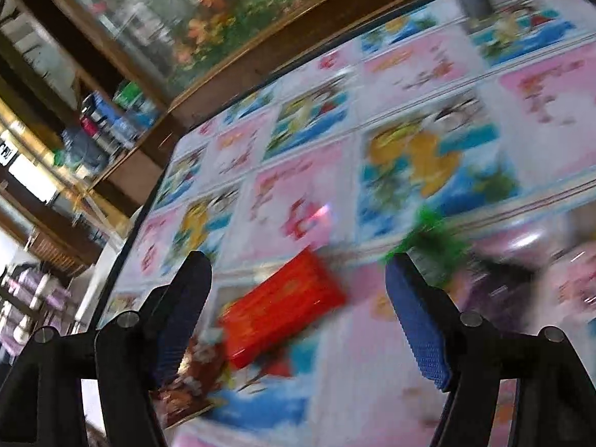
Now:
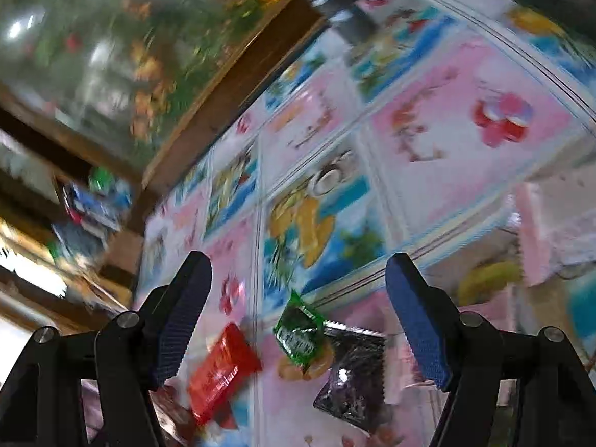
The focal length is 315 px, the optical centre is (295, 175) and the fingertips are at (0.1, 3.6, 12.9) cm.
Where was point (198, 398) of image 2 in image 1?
[235, 333]
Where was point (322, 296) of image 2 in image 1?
[449, 226]
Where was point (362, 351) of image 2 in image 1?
[509, 282]
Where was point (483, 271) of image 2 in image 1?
out of view
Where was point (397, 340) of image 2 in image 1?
[548, 270]
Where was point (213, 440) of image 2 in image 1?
[247, 389]
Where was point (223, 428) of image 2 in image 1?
[269, 375]
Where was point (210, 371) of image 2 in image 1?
[261, 303]
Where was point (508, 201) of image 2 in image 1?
out of view
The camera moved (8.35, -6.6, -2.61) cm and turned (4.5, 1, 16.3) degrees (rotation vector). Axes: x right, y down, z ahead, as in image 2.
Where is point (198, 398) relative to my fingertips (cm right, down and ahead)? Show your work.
Same point in image 1: (235, 333)
Lens distortion: too large to triangulate
Depth by eye ≈ 22.6 cm
Right of the camera ≈ -9.0 cm
Down from the camera ≈ 20.6 cm
From the fingertips = (right, down, depth) - fingertips = (-9.0, 20.6, 22.6) - (0.1, 3.6, 12.9) = (-9.1, 17.0, 9.7) cm
Would the fingertips close on that exact spot? no
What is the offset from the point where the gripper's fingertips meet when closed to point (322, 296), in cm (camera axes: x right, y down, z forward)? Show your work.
Same point in image 1: (449, 226)
Lens distortion: too large to triangulate
Depth by eye ≈ 21.1 cm
Right of the camera ≈ 1.9 cm
Down from the camera ≈ 8.5 cm
From the fingertips = (right, down, depth) - fingertips = (1.9, 8.5, 21.1) - (0.1, 3.6, 12.9) = (1.8, 4.9, 8.2) cm
Would the fingertips close on that exact spot? no
